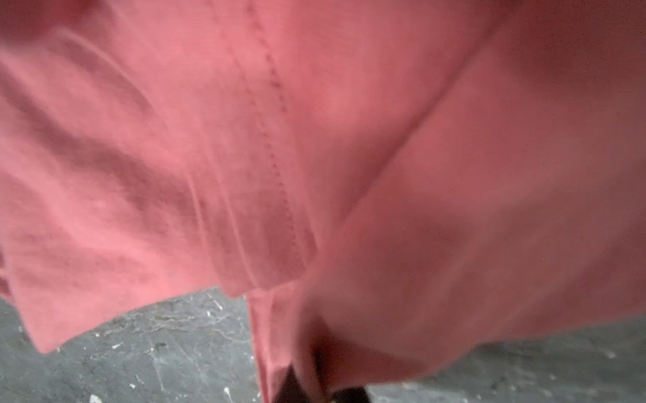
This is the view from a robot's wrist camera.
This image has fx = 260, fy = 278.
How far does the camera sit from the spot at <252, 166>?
7.3 cm
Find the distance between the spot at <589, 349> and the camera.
7.0 cm
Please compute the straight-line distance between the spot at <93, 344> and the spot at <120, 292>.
7.7 cm
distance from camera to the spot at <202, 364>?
11.9 cm
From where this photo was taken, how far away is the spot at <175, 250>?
8.8 cm
